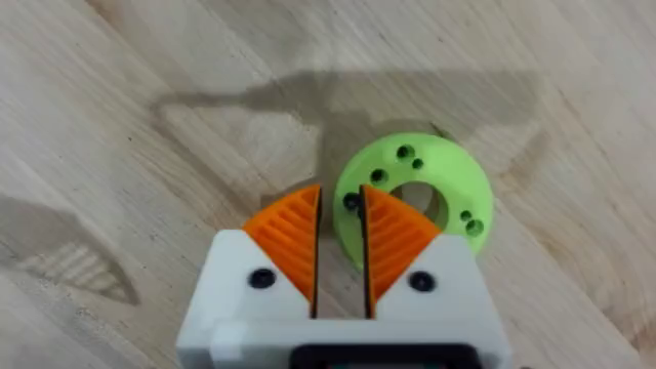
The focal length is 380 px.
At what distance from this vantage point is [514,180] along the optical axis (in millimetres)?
225

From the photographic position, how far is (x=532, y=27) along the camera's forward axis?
21.0cm

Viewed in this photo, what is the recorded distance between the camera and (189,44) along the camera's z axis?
20.5 centimetres

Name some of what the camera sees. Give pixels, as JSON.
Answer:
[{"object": "lime-green ring", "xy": [420, 195]}]

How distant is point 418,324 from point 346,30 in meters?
0.16

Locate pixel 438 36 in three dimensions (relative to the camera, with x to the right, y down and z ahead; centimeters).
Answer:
(5.9, -8.0, 20.9)

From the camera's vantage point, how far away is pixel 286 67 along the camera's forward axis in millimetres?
209

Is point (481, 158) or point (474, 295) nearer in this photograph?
point (474, 295)

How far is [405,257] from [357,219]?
0.216 feet

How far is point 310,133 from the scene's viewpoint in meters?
0.22

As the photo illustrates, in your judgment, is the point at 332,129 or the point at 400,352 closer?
the point at 400,352

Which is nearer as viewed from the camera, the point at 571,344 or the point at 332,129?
the point at 332,129

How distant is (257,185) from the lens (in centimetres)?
22.0

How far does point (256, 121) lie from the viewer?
0.700 feet

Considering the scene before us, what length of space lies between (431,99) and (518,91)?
0.05 meters

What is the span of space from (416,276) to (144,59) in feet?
0.59

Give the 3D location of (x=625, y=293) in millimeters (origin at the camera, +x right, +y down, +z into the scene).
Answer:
(189, 74, 241)

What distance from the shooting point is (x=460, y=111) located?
21.7cm
